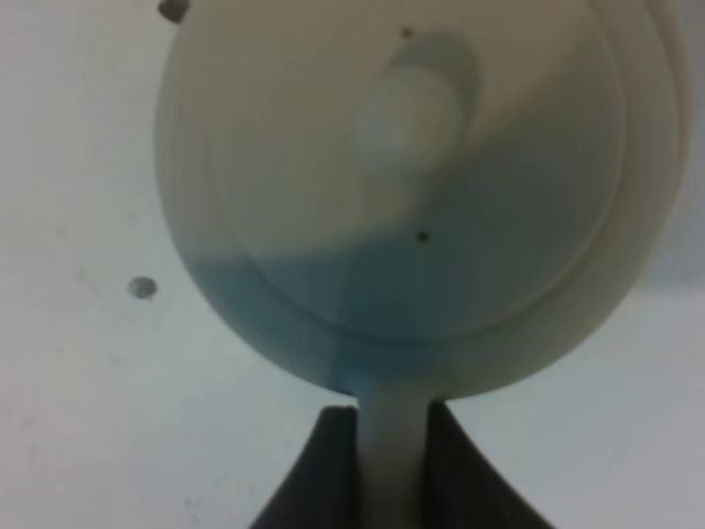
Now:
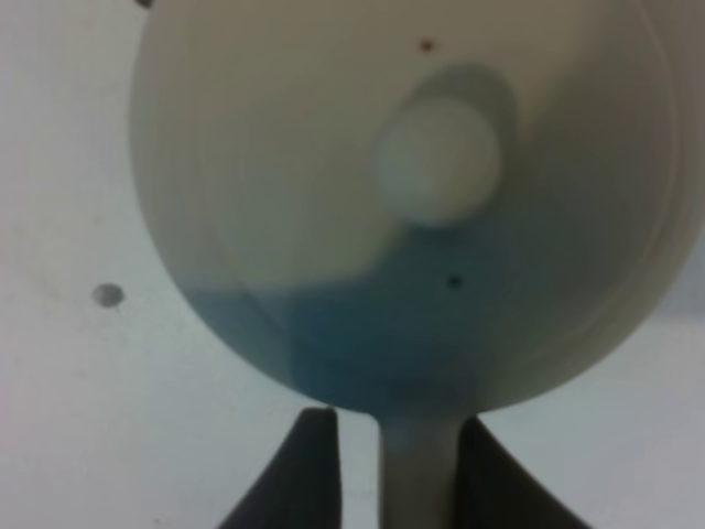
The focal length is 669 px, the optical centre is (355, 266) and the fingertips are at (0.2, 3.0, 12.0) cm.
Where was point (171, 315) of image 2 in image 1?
[199, 306]
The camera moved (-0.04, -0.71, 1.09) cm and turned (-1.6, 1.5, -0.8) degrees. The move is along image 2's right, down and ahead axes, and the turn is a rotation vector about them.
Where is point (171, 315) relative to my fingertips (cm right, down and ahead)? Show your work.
Same point in image 1: (199, 306)
Lens distortion: small
Corrected for the turn = (199, 306) rotated by (1.6, -1.5, 0.8) degrees = (180, 285)
Parallax in y = 285 - 315 = -30 px
Pixels from centre = 285 - 266 = 19 px
Depth = (focal length * move down - pixels from centre * move ahead) / parallax = (669 * (-0.71) - 19 * 1.09) / (-30) = (-474.99 - 20.71) / (-30) = -495.7 / (-30) = 16.5 cm
Right of the camera = (x - centre x) * depth / focal length = (171 - 355) * 16.5 / 669 = -4.5 cm
Down from the camera = (y - centre y) * depth / focal length = (315 - 266) * 16.5 / 669 = 1.2 cm
From the fingertips = (right, down, depth) - fingertips = (-4.5, 1.2, 16.5) - (0.2, 3.0, 12.0) = (-4.7, -1.8, 4.5) cm
Between the fingers? no
